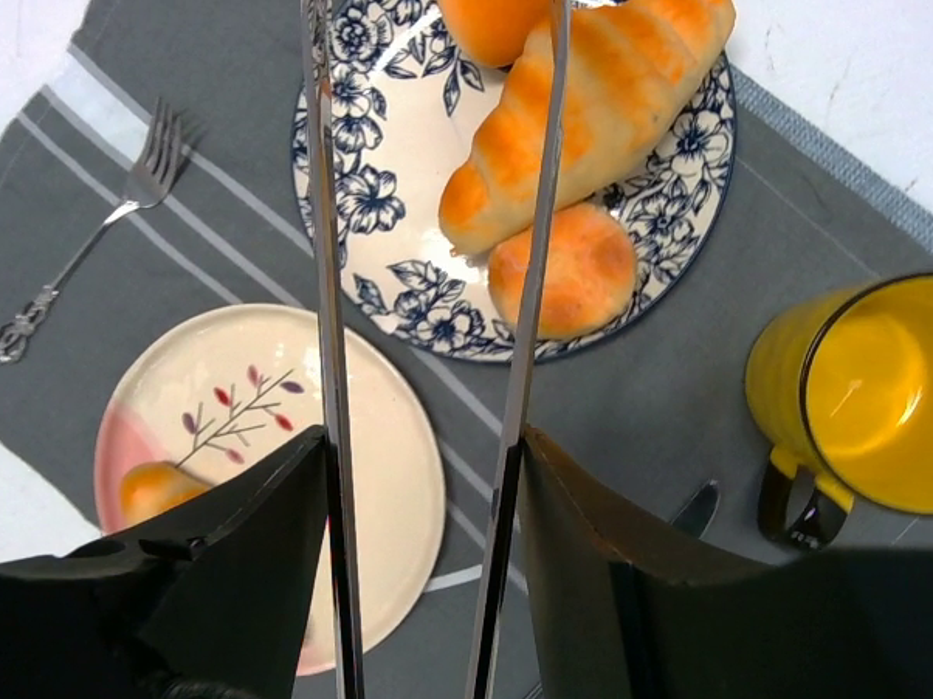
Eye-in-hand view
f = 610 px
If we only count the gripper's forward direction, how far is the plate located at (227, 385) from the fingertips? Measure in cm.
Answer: About 13.2 centimetres along the axis.
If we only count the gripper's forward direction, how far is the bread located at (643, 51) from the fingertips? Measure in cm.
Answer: About 16.9 centimetres along the axis.
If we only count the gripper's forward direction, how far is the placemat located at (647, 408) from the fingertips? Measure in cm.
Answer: About 10.1 centimetres along the axis.
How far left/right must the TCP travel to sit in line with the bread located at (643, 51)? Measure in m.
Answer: 0.082 metres right.
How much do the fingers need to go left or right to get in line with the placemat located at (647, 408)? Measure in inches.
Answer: Around 4.2 inches right.
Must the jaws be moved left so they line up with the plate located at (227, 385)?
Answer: Yes
